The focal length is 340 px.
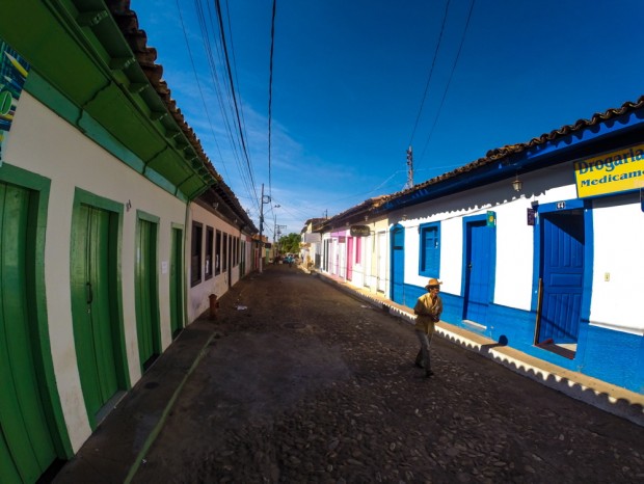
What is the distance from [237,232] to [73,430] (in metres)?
16.5

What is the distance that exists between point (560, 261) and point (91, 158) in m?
6.83

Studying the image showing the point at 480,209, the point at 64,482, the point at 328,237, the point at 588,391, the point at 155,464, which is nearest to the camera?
the point at 64,482

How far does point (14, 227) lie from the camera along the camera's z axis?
2.28m

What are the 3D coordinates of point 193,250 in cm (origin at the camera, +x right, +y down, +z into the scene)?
(-310, 21, 828)

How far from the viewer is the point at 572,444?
11.1ft

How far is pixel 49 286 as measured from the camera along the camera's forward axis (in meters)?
2.59

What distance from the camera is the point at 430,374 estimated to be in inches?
201

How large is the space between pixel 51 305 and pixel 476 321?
7.64 m

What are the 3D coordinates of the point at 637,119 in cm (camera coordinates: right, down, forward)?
(375, -145, 408)

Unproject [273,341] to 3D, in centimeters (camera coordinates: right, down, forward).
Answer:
(-98, 200, 693)

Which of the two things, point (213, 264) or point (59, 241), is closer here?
point (59, 241)

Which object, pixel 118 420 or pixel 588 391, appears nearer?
pixel 118 420

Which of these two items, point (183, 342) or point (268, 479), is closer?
point (268, 479)

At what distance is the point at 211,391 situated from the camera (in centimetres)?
440

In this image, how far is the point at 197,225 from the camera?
8461 mm

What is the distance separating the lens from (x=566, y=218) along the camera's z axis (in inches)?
234

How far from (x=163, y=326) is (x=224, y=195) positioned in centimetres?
614

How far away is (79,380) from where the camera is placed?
2.93 meters

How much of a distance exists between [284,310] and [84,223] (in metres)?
7.69

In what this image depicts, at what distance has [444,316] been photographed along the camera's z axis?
8.78 meters

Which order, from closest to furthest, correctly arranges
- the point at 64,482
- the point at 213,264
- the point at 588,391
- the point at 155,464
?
the point at 64,482 < the point at 155,464 < the point at 588,391 < the point at 213,264

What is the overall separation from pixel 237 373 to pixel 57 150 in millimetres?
3678
